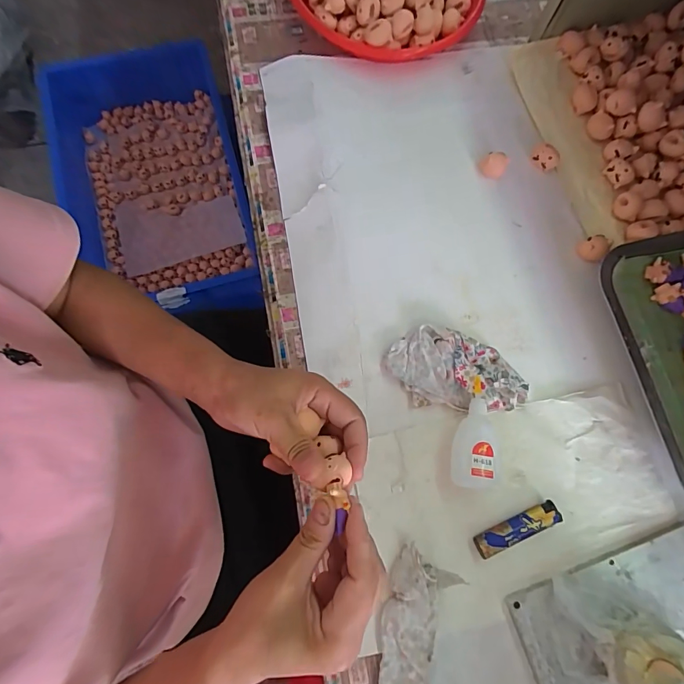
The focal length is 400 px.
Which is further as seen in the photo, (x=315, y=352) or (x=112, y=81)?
(x=112, y=81)

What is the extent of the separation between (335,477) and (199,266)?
82.9 centimetres

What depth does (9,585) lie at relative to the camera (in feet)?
0.774

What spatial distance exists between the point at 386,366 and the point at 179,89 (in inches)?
42.75

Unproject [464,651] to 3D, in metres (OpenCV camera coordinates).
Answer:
(0.105, 0.268, 0.345)

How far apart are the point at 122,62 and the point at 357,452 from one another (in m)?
1.213

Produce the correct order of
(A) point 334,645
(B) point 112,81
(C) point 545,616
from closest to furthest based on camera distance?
(A) point 334,645
(C) point 545,616
(B) point 112,81

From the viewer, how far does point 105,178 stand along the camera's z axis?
102.4 centimetres

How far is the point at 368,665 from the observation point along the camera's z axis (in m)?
0.340

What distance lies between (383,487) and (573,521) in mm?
179

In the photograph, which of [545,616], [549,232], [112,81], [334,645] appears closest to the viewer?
[334,645]

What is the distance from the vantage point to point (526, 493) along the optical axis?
1.222 ft

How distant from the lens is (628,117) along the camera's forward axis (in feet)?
1.433

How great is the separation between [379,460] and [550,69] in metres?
0.487

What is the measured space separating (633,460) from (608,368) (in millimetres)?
91

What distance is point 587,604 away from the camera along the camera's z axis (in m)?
0.336

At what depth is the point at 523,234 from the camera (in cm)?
44.0

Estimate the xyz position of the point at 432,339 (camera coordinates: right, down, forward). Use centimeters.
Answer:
(9.0, -0.2, 39.6)

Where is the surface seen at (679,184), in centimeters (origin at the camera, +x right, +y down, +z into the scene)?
(36.6, -17.1, 43.3)

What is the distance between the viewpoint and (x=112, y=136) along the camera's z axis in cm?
107.0

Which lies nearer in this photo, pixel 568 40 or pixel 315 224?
pixel 315 224

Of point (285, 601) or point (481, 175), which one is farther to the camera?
point (481, 175)

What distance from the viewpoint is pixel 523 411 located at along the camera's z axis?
395 mm
